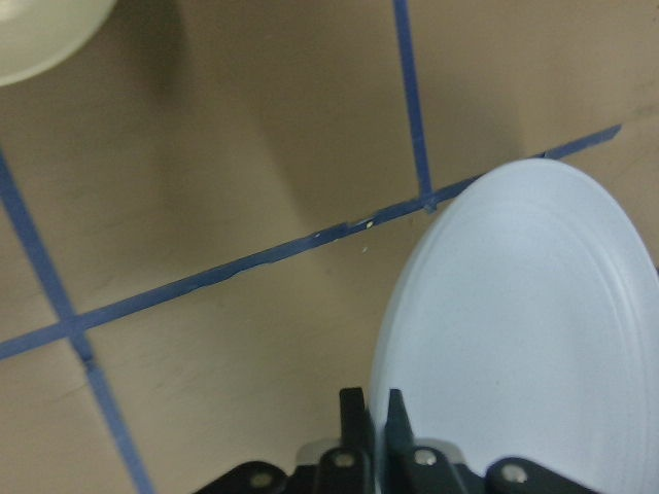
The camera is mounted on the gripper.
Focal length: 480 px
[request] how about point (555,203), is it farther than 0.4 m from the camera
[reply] Nope.
